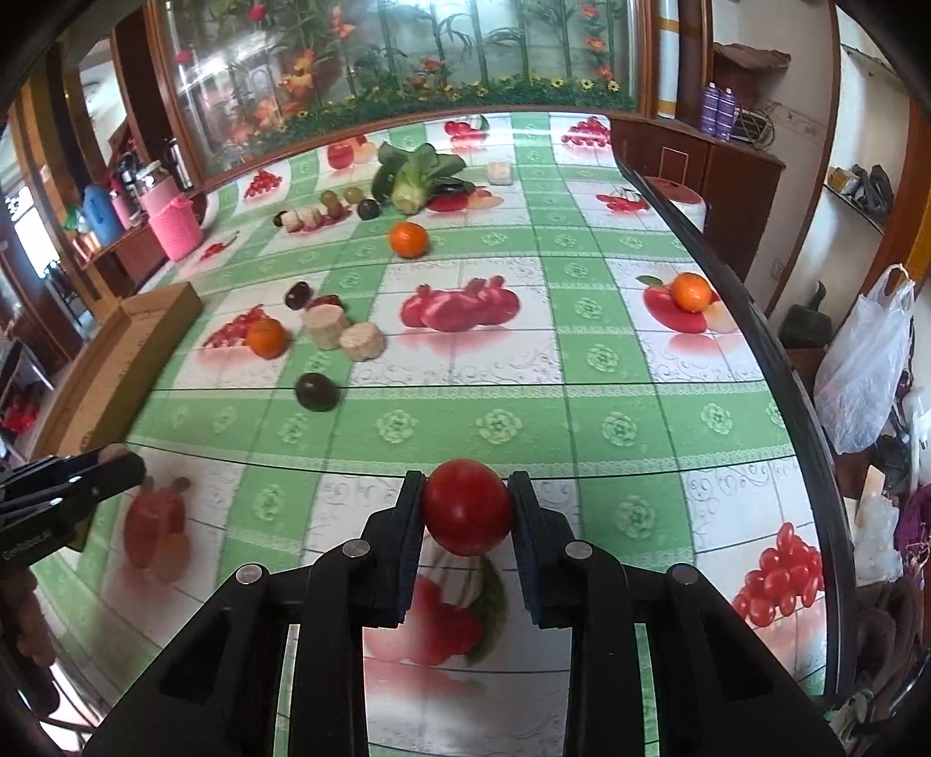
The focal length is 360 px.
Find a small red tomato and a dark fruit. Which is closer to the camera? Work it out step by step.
Small red tomato: pixel (466, 503), depth ≈ 10.0 cm
Dark fruit: pixel (315, 390), depth ≈ 20.1 cm
Depths: 10.0 < 20.1
Closer to the camera: small red tomato
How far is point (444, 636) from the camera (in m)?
0.129
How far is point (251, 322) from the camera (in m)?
0.282
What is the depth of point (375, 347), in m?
0.229
